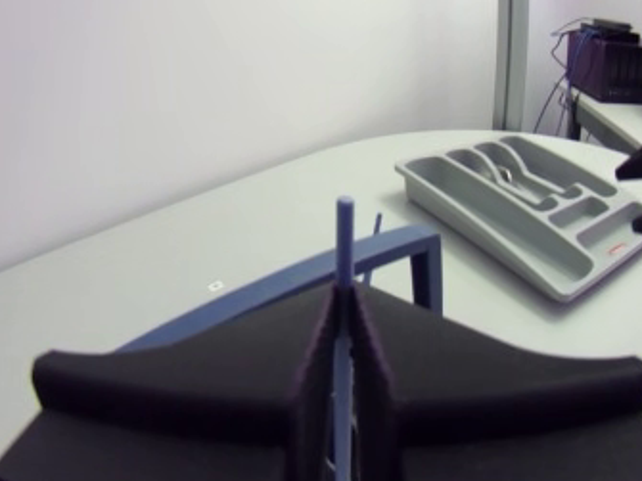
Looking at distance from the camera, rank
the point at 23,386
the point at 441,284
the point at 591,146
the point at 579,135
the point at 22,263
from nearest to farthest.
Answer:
the point at 441,284, the point at 23,386, the point at 22,263, the point at 591,146, the point at 579,135

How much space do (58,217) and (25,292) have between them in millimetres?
150

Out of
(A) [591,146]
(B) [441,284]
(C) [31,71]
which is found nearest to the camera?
(B) [441,284]

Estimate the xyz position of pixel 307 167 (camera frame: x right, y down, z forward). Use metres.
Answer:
(-0.026, -0.139, 0.827)

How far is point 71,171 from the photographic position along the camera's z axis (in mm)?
619

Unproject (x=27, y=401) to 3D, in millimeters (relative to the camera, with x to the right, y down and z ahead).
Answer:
(-319, 188, 374)

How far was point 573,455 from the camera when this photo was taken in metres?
0.037

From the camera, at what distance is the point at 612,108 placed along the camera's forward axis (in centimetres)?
105.5

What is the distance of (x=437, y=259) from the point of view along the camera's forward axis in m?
0.240

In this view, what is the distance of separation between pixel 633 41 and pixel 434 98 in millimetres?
723

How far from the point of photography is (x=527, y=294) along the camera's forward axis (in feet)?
1.551

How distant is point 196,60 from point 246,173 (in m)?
0.246

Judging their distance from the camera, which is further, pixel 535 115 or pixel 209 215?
pixel 535 115

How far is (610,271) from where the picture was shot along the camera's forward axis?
18.78 inches

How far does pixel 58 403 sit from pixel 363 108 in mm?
982

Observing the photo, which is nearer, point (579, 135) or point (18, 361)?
point (18, 361)

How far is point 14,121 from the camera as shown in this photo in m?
0.524

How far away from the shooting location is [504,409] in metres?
0.040

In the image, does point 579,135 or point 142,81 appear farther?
point 579,135

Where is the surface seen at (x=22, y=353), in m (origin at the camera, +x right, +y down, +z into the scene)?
(-0.368, 0.154, 0.435)

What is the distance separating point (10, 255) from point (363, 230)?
584 millimetres

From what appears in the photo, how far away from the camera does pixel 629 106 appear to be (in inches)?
41.90

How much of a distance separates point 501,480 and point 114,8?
2.376 feet
